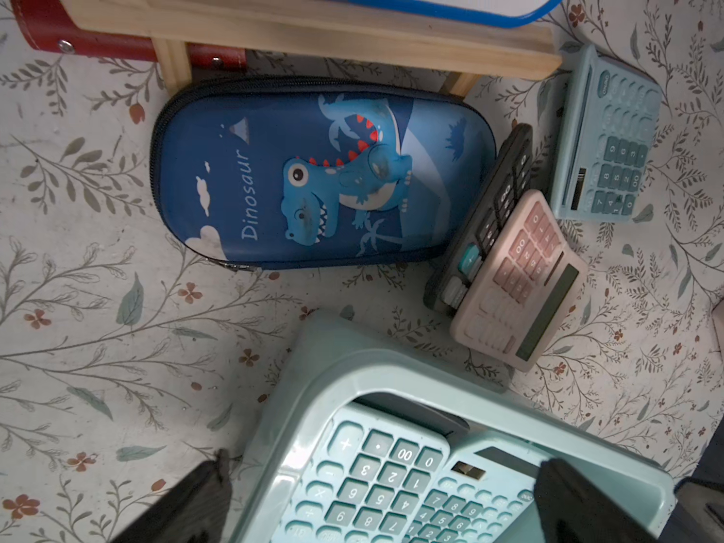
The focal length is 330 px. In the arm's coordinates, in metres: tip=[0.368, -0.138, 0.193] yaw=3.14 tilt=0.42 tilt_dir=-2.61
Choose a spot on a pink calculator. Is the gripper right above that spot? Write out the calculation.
Pink calculator: pixel (518, 283)
Spot straight below the gripper: (347, 409)
Gap right in the picture ≈ 0.171 m
Gap up in the picture ≈ 0.008 m
Picture right, in the arm's axes = (cos(yaw), sin(yaw)) = (cos(3.14), sin(3.14)) = (-1.000, 0.002)
Picture up, in the arm's axes = (-sin(yaw), cos(yaw)) = (-0.002, -1.000)
Move = gap right * picture right + gap up * picture up = 0.171 * (-1.000, 0.002) + 0.008 * (-0.002, -1.000) = (-0.171, -0.008) m
Goal = tip + move = (0.368, -0.138) + (-0.171, -0.008) = (0.197, -0.146) m
Length of the move = sqrt((-0.171)^2 + (-0.008)^2) = 0.171 m
Lined up (within 0.02 m)? 0.171 >= 0.02, so no
